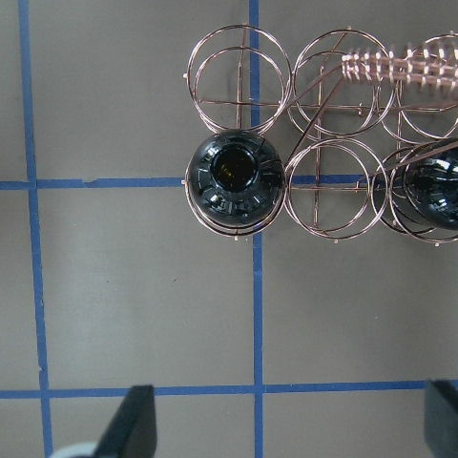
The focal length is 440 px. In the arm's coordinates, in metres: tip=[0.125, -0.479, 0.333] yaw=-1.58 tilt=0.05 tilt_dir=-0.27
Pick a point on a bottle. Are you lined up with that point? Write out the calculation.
Bottle: at (236, 185)
Spot straight below the gripper: (262, 266)
Gap right in the image ≈ -0.020 m
Gap up in the image ≈ 0.079 m
Image right, in the arm's axes = (cos(yaw), sin(yaw)) = (cos(-1.58), sin(-1.58)) = (-0.009, -1.000)
Image up, in the arm's axes = (-sin(yaw), cos(yaw)) = (1.000, -0.009)
Move = gap right · image right + gap up · image up = -0.020 · (-0.009, -1.000) + 0.079 · (1.000, -0.009) = (0.079, 0.019) m
Target = tip + move = (0.125, -0.479) + (0.079, 0.019) = (0.204, -0.460) m
Distance to move = √(0.079² + 0.019²) = 0.081 m
Lined up (within 0.02 m)? 0.081 ≥ 0.02, so no
